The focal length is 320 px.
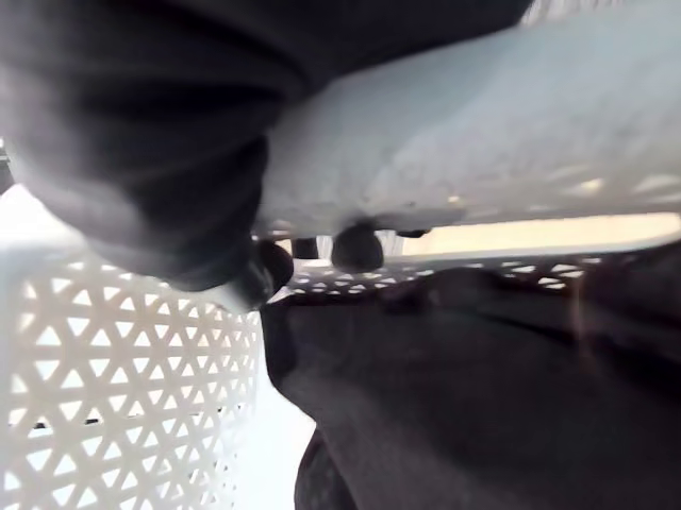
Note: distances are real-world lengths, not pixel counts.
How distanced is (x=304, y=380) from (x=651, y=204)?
145 mm

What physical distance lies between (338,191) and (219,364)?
150 millimetres

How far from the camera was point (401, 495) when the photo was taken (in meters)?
0.133

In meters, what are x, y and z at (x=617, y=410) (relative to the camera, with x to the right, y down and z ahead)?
(0.102, 0.051, 0.112)

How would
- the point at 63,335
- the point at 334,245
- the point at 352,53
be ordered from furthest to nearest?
the point at 63,335
the point at 334,245
the point at 352,53

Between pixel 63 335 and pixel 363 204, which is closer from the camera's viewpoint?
pixel 363 204

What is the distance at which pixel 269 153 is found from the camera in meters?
0.072

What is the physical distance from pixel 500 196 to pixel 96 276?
0.477 ft

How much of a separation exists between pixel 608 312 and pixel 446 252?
0.209 feet

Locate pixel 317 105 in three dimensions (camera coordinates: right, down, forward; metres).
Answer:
(-0.003, -0.032, 0.063)

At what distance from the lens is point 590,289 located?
12.7cm

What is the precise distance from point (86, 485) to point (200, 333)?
76 mm

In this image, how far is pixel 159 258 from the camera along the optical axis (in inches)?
2.43

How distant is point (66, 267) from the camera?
0.398ft

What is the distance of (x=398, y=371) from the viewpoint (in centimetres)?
14.3

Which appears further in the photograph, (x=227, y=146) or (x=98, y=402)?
(x=98, y=402)

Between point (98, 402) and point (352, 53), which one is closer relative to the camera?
point (352, 53)

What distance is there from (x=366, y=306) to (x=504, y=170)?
0.339ft

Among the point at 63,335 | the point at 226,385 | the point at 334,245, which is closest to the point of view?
the point at 334,245

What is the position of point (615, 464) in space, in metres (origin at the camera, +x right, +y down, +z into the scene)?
(0.098, 0.068, 0.107)

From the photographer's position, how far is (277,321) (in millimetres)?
173

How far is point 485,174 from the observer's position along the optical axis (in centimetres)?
6.5

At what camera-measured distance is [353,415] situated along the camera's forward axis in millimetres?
147
